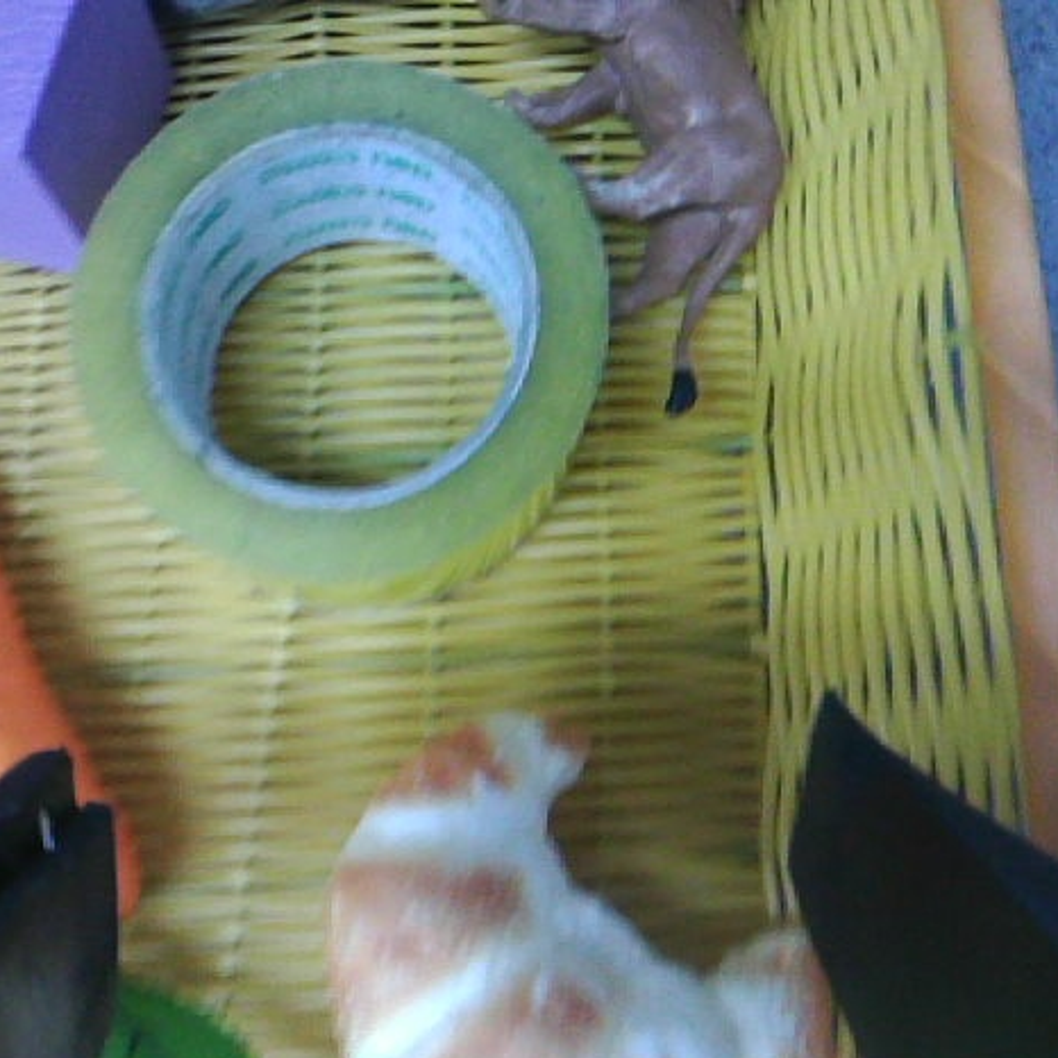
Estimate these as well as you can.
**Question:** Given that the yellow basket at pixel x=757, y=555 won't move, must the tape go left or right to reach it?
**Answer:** Right

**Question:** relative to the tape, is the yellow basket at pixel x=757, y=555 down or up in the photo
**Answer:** Down

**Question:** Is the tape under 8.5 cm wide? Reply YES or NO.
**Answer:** NO

